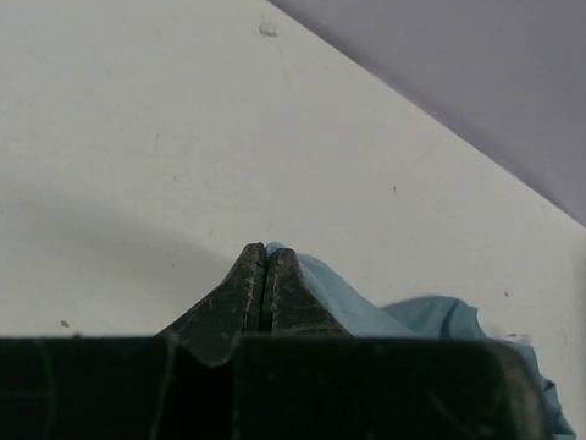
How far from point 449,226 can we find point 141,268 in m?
0.405

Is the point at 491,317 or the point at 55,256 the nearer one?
the point at 55,256

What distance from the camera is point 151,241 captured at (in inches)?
17.33

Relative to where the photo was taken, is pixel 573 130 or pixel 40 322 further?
pixel 573 130

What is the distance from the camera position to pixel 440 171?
67.4 centimetres

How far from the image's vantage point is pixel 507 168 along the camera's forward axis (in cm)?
75.8

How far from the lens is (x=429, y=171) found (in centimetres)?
66.2

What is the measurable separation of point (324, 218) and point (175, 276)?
0.185 metres

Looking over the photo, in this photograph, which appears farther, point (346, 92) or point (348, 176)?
point (346, 92)

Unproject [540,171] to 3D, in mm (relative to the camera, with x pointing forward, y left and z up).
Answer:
(745, -387, 76)

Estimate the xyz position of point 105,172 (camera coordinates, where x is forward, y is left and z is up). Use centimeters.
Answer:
(44.5, 17.5, 4.4)

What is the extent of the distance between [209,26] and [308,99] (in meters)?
0.151

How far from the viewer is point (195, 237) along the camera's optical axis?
0.462 metres

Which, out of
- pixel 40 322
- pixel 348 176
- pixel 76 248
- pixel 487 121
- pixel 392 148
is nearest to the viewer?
pixel 40 322

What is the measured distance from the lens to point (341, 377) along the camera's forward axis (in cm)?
3.4

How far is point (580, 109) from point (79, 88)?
2.055 feet

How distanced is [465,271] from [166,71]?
43.9 cm

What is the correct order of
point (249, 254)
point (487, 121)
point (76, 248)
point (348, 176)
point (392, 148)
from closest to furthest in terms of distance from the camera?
point (249, 254) → point (76, 248) → point (348, 176) → point (392, 148) → point (487, 121)

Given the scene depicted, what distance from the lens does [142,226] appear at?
44.2 centimetres

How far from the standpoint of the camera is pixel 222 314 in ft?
0.304

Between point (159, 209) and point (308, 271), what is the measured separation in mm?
163

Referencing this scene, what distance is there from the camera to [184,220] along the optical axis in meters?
0.464

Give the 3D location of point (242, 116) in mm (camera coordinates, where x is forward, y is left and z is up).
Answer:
(548, 58, 119)
